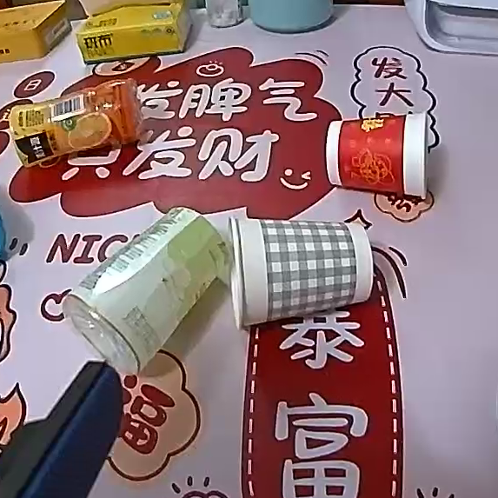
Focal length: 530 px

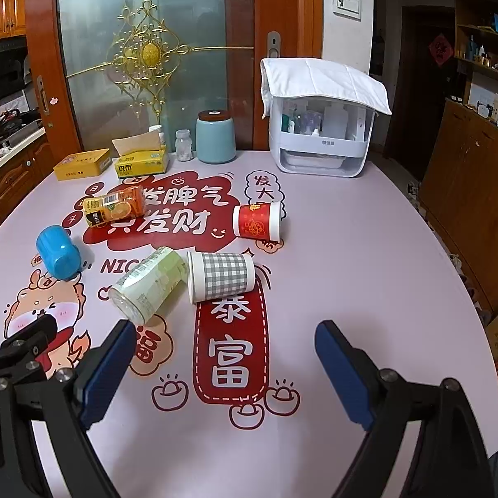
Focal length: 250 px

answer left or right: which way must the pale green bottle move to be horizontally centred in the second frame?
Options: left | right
right
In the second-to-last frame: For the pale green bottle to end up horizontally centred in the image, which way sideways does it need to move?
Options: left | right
right
